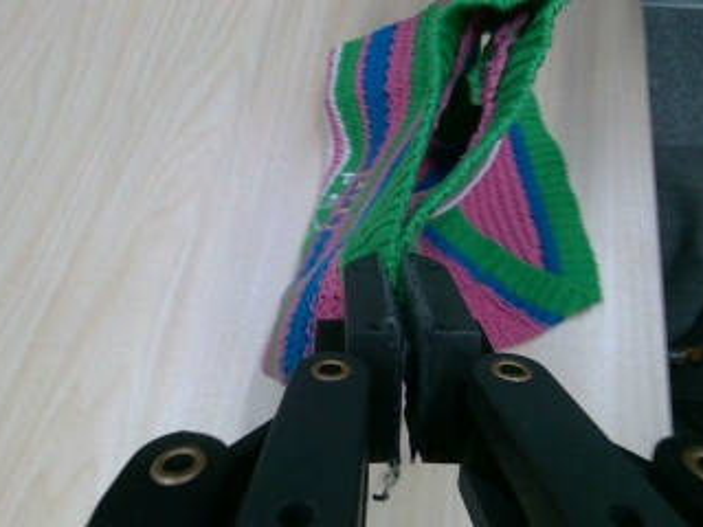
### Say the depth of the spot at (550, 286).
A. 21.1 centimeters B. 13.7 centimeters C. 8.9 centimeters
A

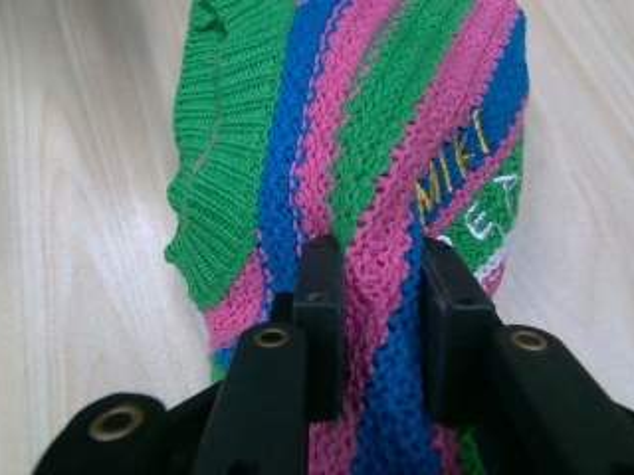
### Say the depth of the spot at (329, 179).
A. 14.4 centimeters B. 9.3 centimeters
B

